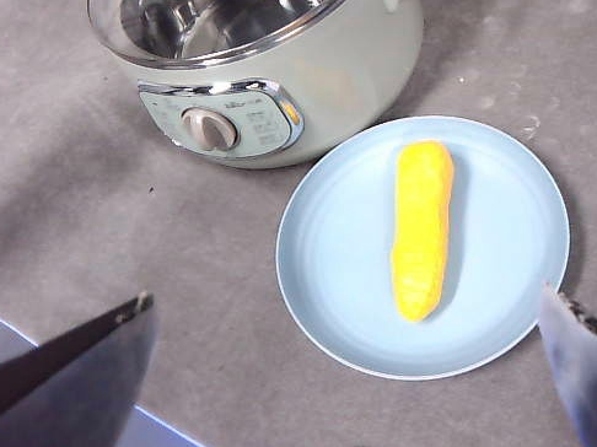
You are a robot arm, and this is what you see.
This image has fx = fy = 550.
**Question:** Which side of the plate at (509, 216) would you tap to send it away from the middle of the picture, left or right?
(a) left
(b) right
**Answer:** a

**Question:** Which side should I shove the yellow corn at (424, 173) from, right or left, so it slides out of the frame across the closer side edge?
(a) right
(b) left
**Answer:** b

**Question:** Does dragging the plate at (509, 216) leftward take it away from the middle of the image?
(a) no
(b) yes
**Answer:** a

